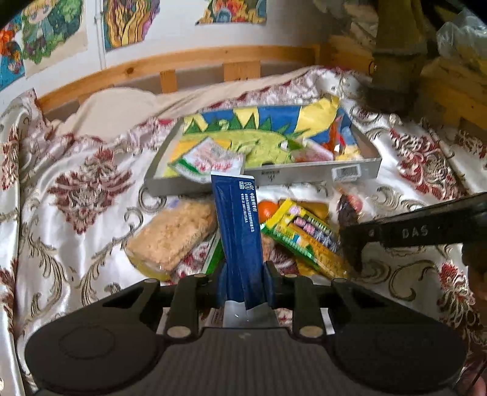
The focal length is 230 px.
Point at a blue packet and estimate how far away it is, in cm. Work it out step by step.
Location: (244, 235)
Edge pixels: (221, 241), (260, 237)
Span in the image = sqrt((260 - 221)^2 + (241 - 237)^2) = 39 px
Real span ≈ 2.9 cm
Distance from the camera = focal length * real span / span in the image = 230 * 2.9 / 39 = 17.1 cm
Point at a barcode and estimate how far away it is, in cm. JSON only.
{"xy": [350, 174], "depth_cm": 27.8}
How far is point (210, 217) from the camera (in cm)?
25.0
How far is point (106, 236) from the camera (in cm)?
26.2
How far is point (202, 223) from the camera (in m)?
0.24
